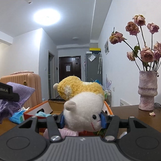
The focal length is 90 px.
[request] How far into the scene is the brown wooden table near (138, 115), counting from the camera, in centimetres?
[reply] 38.7 cm
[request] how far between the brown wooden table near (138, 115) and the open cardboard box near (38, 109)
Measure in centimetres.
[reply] 50.5 cm
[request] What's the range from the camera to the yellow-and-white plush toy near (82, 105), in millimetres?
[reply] 118 mm
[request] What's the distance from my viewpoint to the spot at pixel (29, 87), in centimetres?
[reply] 21.6 cm
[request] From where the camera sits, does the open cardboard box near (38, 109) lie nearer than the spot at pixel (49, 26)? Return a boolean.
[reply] true
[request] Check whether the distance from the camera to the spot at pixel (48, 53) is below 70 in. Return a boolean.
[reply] false
